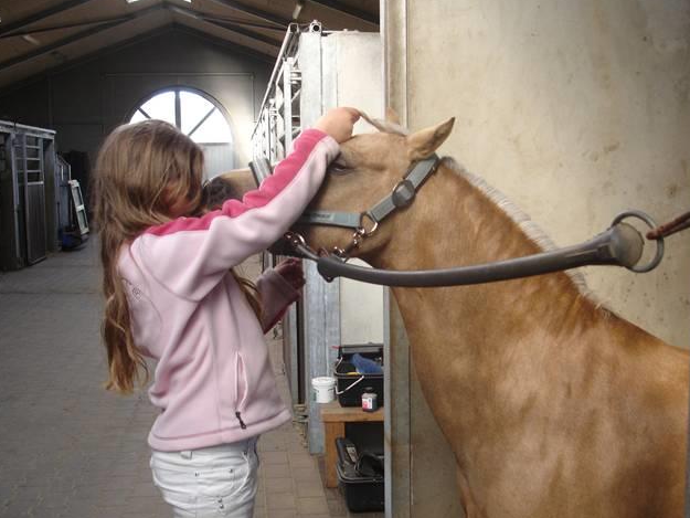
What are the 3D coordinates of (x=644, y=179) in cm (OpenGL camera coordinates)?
(98, 26, -268)

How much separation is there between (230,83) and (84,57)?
13.1 feet

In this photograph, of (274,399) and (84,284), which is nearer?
(274,399)

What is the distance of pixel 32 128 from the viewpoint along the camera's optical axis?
15.4 m

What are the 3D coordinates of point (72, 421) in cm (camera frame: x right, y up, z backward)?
(-192, -114, -573)

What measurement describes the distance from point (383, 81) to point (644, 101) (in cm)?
86

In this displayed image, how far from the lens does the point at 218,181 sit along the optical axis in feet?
7.09

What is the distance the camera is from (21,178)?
1492 cm

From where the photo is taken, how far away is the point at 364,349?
4.72 m

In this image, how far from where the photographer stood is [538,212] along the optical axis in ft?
8.69

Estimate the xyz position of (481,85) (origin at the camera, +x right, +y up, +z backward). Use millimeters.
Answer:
(438, 554, -2601)

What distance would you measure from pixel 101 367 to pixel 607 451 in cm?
617

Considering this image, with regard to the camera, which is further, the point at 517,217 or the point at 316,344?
the point at 316,344

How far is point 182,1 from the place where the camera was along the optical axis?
724 inches

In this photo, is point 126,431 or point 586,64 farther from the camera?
point 126,431

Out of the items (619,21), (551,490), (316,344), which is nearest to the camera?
(551,490)

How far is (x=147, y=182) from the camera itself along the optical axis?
2.00 m

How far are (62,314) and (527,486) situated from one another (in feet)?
29.3

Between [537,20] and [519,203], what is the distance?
22.9 inches

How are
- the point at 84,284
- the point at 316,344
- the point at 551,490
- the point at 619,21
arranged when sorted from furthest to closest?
1. the point at 84,284
2. the point at 316,344
3. the point at 619,21
4. the point at 551,490

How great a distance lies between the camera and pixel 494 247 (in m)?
1.94

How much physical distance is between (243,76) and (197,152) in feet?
69.4

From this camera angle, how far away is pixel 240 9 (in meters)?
15.9
